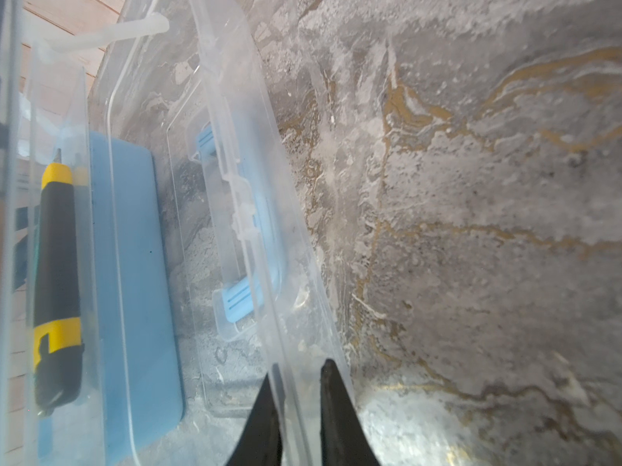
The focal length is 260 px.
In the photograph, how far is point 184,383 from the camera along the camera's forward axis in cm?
20.6

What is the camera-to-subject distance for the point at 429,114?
0.353ft

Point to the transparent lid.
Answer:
[255,132]

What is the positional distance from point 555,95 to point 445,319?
0.254 feet

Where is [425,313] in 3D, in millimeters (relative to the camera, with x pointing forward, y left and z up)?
(106, -45, -30)

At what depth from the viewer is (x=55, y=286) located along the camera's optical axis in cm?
13.4

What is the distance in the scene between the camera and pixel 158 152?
0.845ft

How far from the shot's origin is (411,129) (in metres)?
0.112

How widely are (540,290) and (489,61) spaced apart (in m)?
0.076

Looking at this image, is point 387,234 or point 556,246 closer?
point 556,246

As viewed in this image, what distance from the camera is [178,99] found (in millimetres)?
237

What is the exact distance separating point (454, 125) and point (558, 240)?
1.94 inches

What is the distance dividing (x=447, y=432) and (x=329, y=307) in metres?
0.062

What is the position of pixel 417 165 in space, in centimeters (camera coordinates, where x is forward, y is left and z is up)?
(11.0, -4.3, 2.6)

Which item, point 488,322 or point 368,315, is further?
point 368,315

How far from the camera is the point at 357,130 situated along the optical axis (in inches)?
4.97

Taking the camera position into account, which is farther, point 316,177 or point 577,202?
point 316,177

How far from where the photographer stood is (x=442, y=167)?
4.11 inches
